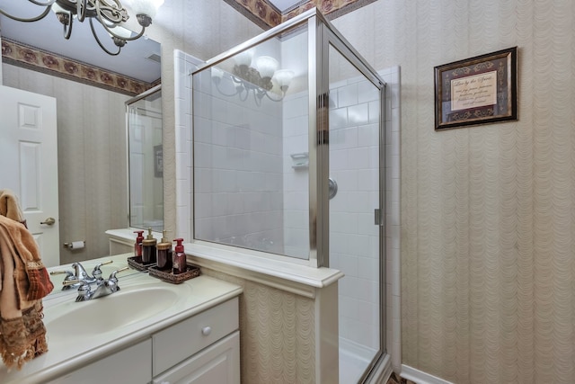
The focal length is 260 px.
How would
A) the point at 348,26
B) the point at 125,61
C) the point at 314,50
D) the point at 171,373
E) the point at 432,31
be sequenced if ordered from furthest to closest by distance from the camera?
the point at 348,26
the point at 432,31
the point at 125,61
the point at 314,50
the point at 171,373

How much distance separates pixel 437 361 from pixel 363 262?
67cm

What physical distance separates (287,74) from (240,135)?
18.7 inches

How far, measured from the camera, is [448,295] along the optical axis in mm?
1474

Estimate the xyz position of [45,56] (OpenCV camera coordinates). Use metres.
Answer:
(-0.92, -0.52, 1.00)

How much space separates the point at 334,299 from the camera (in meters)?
1.00

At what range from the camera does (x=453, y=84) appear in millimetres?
1419

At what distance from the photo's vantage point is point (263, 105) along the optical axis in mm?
1773

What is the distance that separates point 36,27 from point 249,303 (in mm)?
1348

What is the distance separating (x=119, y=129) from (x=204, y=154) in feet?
1.38

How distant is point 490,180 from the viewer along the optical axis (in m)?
1.34

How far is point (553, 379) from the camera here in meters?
1.24

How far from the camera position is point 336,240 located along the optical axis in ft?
4.94

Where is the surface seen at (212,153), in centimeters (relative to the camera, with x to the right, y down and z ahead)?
(-43, -22, 151)

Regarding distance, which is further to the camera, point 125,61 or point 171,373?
point 125,61

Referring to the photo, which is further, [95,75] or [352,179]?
[352,179]

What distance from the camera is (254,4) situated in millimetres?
1916

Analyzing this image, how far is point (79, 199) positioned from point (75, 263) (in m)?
0.26

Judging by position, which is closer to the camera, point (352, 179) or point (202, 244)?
point (202, 244)

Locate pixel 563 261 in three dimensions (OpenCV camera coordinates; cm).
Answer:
(126, 32, 120)

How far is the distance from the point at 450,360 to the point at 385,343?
35cm

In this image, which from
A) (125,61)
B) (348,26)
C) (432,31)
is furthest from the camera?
(348,26)

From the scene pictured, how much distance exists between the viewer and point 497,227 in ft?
4.39
